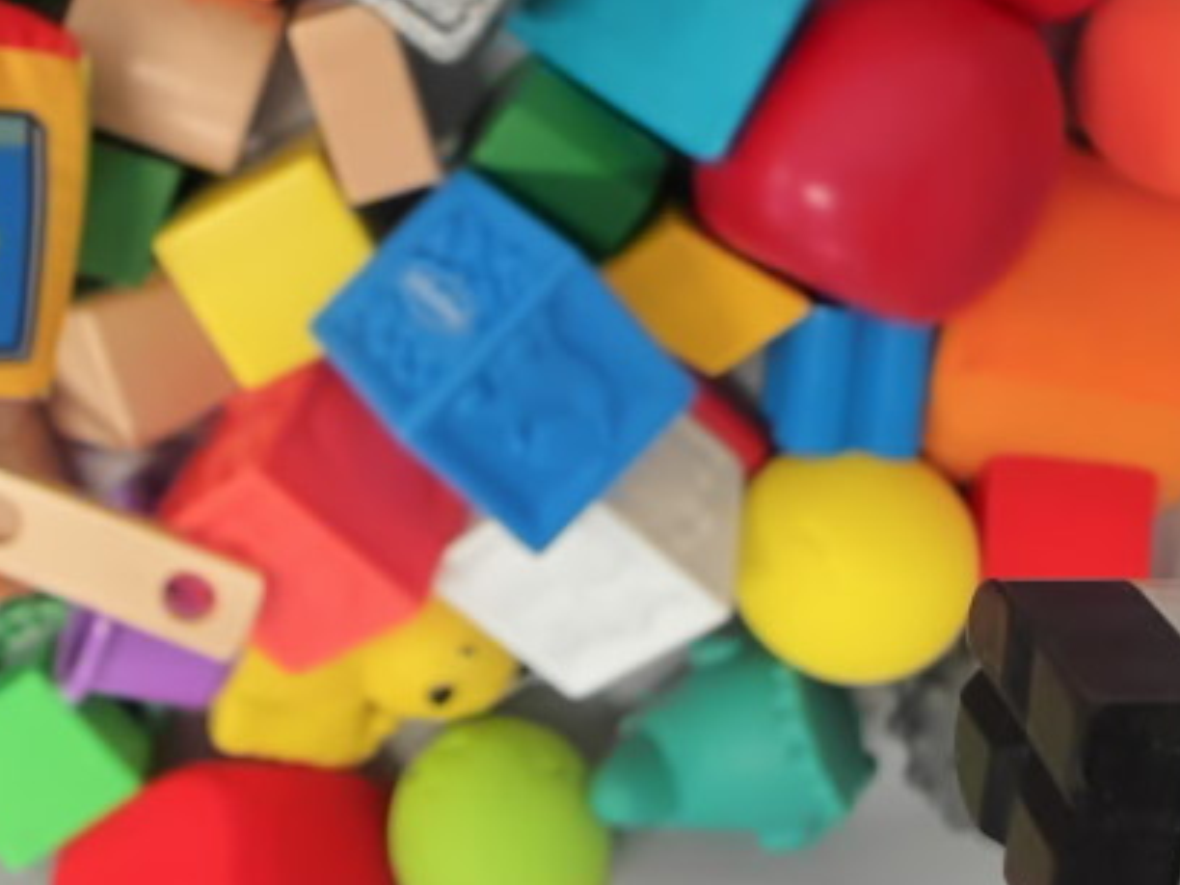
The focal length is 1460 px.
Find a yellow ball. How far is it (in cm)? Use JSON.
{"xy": [863, 550], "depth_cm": 35.7}
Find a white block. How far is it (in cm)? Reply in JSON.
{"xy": [631, 585], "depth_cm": 34.9}
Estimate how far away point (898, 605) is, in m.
0.357
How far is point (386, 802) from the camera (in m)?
0.426
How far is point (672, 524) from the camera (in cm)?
35.2
